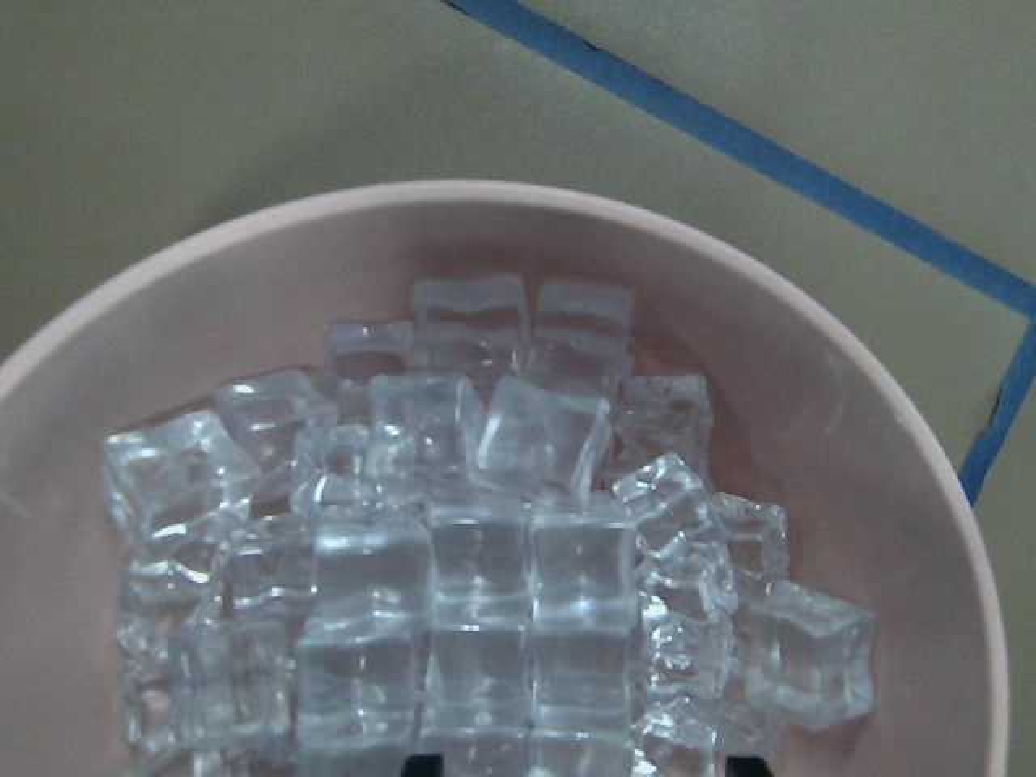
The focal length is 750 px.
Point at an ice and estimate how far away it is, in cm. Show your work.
Location: (264, 408)
Edges: (242, 446), (336, 406)
Span in the image = sqrt((336 - 242)**2 + (446 - 406)**2) = 102 px
Real span ~ 2.3 cm
Depth = focal length * real span / span in the image = 750 * 2.3 / 102 = 16.9 cm
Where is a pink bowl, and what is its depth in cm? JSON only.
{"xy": [821, 436], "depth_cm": 15.4}
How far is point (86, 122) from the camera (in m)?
0.20
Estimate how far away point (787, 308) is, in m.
0.13
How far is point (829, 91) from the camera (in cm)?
22.7
